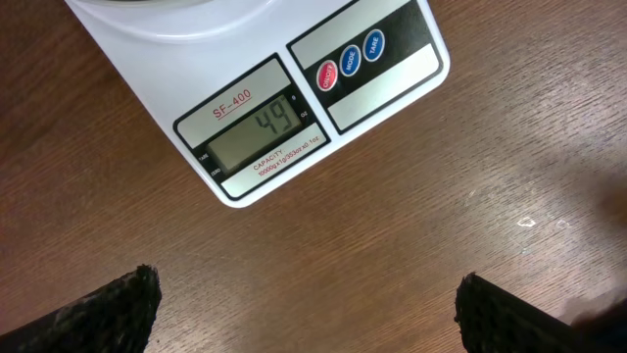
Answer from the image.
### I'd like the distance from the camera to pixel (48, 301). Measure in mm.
215 mm

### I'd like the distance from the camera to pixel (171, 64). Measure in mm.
159 mm

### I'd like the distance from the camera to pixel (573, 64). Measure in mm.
193 mm

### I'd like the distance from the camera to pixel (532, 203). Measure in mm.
215 mm

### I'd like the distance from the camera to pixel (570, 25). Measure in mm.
187 mm

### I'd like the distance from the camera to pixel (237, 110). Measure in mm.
170 mm

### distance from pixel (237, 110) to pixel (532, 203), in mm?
202 mm

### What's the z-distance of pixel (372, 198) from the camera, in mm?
208 mm

